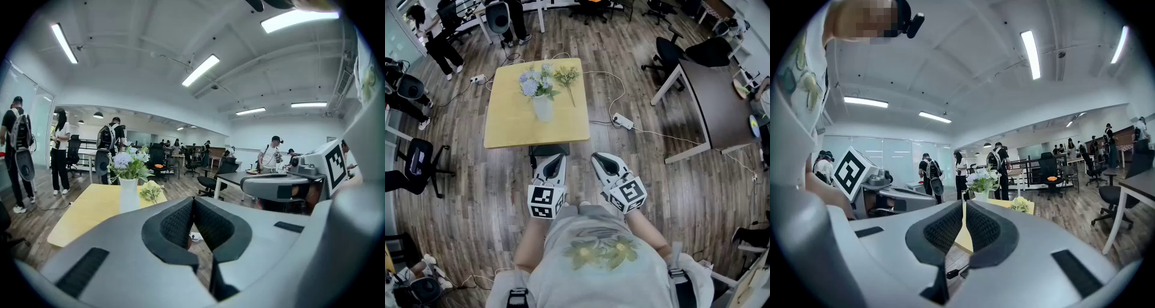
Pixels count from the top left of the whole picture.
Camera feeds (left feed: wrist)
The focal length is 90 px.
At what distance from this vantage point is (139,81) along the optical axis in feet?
8.80

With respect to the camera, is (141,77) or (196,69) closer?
(196,69)

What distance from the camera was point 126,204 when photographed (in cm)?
33.9

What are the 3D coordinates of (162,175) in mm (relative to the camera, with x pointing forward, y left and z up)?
(3408, 1196, -930)

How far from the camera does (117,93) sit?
2.34 metres

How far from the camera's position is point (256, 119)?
4.79 metres

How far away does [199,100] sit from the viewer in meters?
4.33

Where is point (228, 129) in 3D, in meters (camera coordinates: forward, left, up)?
(5.900, -2.389, 1.549)

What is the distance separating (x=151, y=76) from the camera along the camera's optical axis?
2.86 m

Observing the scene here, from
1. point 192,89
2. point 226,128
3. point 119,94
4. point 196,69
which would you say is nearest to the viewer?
point 196,69

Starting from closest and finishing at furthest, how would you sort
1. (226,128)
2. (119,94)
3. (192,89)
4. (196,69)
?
1. (196,69)
2. (119,94)
3. (192,89)
4. (226,128)

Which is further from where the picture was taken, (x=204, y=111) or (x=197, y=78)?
(x=204, y=111)

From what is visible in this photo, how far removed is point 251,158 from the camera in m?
4.93

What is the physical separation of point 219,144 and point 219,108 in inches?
94.74

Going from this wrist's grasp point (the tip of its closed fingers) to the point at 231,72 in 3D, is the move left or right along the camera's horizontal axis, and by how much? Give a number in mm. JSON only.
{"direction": "right", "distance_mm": 1272}

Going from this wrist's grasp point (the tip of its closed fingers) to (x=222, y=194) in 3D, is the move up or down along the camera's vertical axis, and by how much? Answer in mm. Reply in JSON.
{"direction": "down", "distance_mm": 1242}

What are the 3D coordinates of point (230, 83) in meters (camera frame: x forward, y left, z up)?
(2.934, -1.471, 2.718)

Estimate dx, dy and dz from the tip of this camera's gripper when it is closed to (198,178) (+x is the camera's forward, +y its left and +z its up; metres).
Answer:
(2.153, -0.118, -0.628)

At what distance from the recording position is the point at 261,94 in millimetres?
3020

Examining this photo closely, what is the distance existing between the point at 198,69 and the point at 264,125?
4852 mm

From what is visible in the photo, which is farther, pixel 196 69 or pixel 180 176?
pixel 180 176

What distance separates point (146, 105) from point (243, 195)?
14.680ft

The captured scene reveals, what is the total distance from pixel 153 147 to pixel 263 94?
16.425 ft

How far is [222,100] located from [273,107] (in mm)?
2716

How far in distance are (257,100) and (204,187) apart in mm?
4551

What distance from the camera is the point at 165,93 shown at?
10.940 feet

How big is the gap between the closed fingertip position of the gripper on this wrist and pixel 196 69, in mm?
2701
